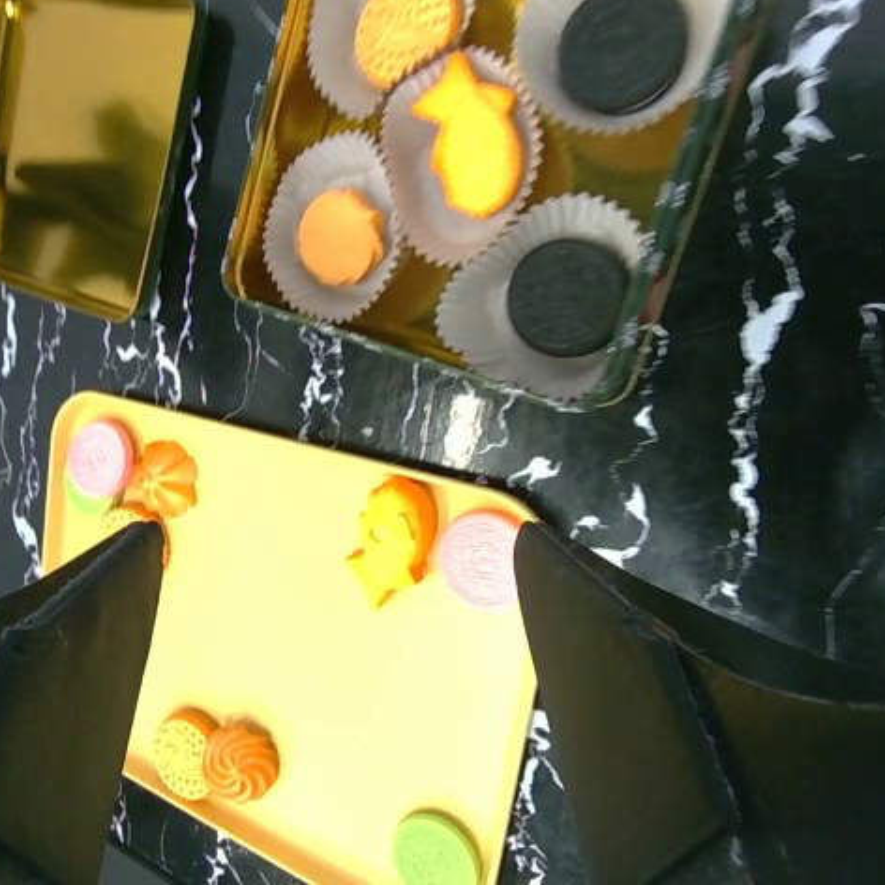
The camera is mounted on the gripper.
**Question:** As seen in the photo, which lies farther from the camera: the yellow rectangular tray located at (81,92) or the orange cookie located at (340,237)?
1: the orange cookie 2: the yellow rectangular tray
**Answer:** 2

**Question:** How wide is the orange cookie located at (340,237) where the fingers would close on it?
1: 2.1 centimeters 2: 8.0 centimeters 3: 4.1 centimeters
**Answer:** 3

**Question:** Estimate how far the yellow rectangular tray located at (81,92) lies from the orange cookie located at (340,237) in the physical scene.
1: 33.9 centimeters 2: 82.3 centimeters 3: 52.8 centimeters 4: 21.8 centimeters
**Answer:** 4

